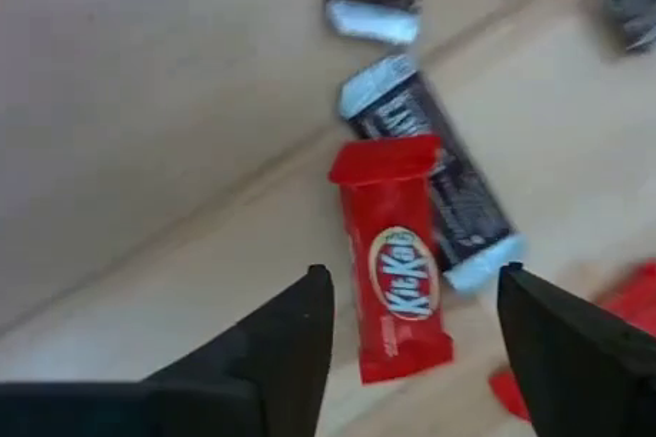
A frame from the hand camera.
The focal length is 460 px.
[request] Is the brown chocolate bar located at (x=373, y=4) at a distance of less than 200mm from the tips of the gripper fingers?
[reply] Yes.
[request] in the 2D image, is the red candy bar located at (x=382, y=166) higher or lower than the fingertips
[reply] Higher.
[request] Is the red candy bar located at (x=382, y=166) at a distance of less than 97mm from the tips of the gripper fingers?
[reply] Yes.
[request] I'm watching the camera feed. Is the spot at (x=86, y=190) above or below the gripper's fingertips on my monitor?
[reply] Above.
